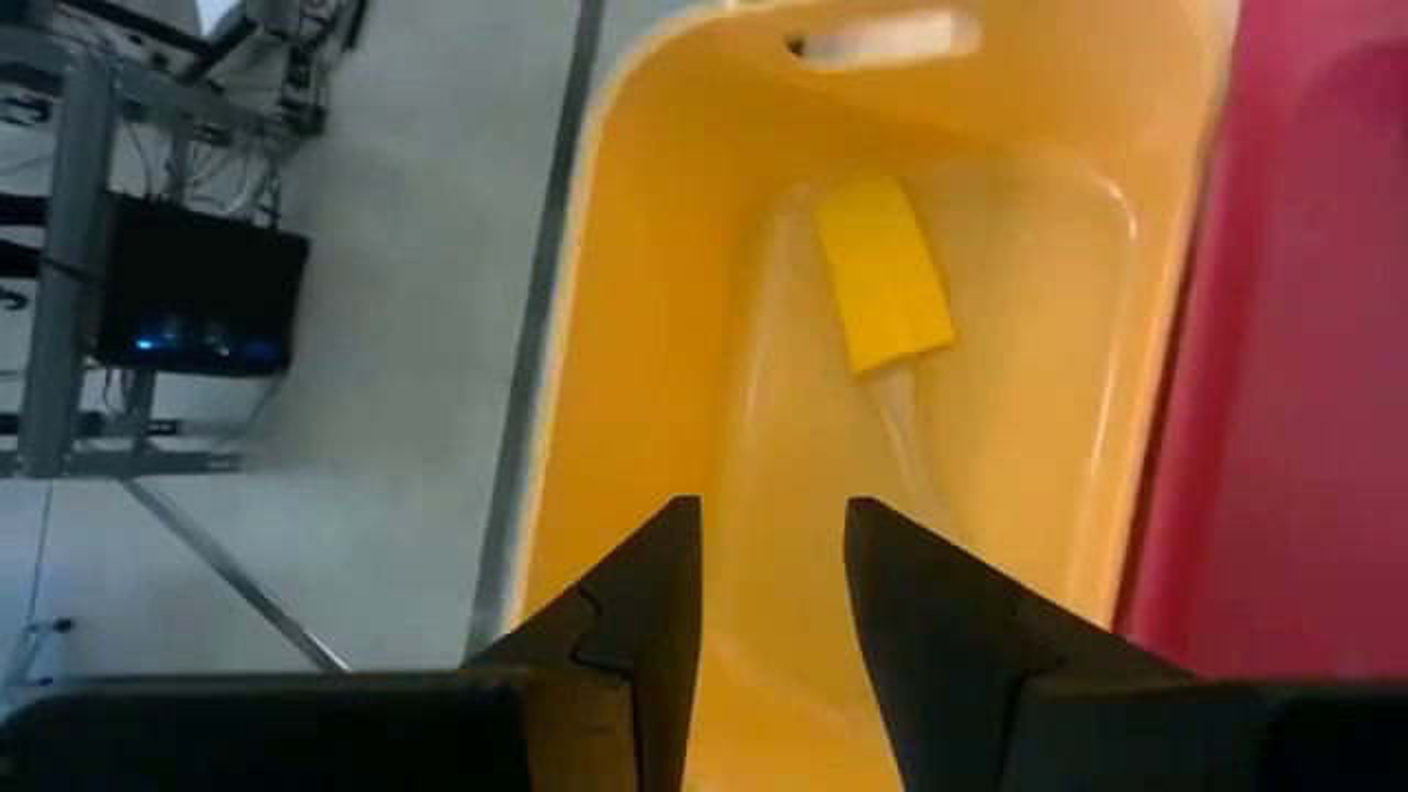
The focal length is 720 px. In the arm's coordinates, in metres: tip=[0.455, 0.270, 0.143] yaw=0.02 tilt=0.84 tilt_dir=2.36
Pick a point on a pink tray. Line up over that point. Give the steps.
Pink tray: pixel (1268, 562)
Going straight down, the gripper lands at: (999, 540)
Error right in the image: about 0.060 m
Error up in the image: about -0.006 m
Image right, in the arm's axes = (cos(yaw), sin(yaw)) = (cos(0.02), sin(0.02)) = (1.000, 0.020)
Image up, in the arm's axes = (-sin(yaw), cos(yaw)) = (-0.020, 1.000)
Move = error right * image right + error up * image up = 0.060 * (1.000, 0.020) + (-0.006) * (-0.020, 1.000) = (0.060, -0.005) m
New position = tip + move = (0.455, 0.270) + (0.060, -0.005) = (0.515, 0.265) m
Length of the move = sqrt(0.060^2 + (-0.005)^2) = 0.060 m
Already lined up (within 0.02 m)? 0.060 >= 0.02, so no
